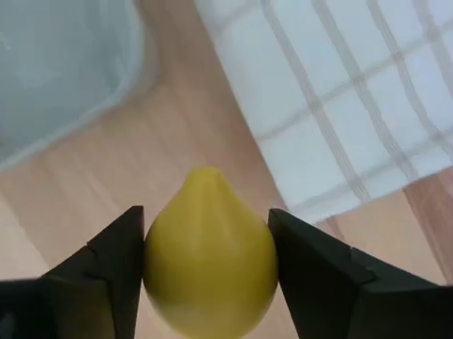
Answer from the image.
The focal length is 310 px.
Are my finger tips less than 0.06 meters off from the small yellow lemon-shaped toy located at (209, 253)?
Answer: Yes
